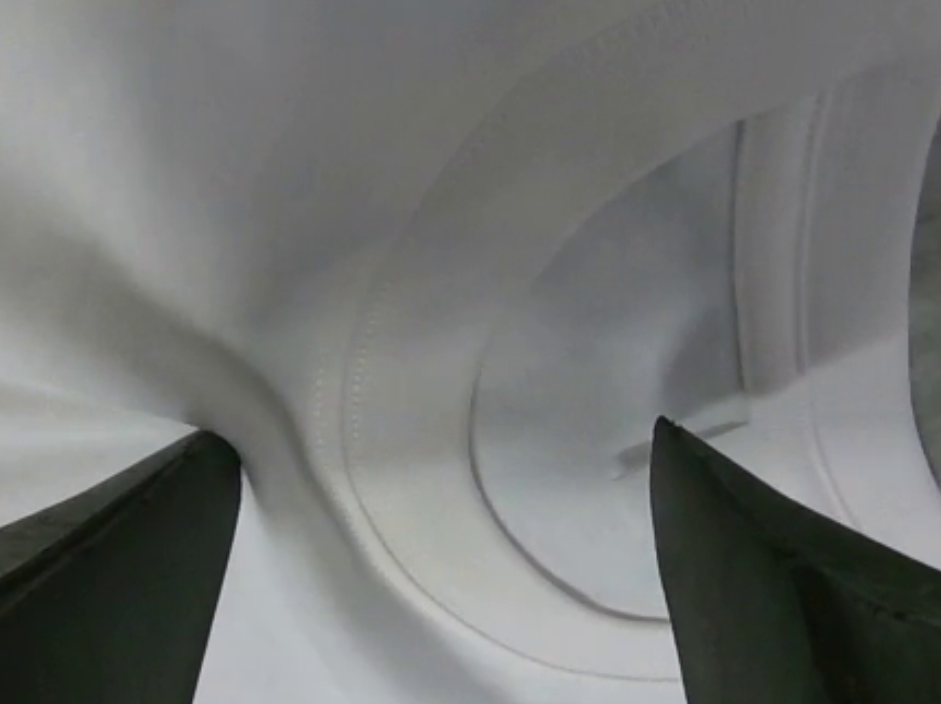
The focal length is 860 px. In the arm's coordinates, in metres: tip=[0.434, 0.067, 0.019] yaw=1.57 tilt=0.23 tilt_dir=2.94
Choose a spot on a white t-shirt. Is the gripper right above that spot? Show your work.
White t-shirt: pixel (375, 149)
Going straight down, the gripper lands at: (441, 426)
Gap right in the image ≈ -0.007 m
Gap up in the image ≈ 0.053 m
Image right, in the arm's axes = (cos(yaw), sin(yaw)) = (cos(1.57), sin(1.57)) = (0.001, 1.000)
Image up, in the arm's axes = (-sin(yaw), cos(yaw)) = (-1.000, 0.001)
Move = gap right * image right + gap up * image up = -0.007 * (0.001, 1.000) + 0.053 * (-1.000, 0.001) = (-0.053, -0.007) m
New position = tip + move = (0.434, 0.067) + (-0.053, -0.007) = (0.381, 0.060) m
Length of the move = sqrt((-0.053)^2 + (-0.007)^2) = 0.053 m
Lined up (within 0.02 m)? 0.053 >= 0.02, so no
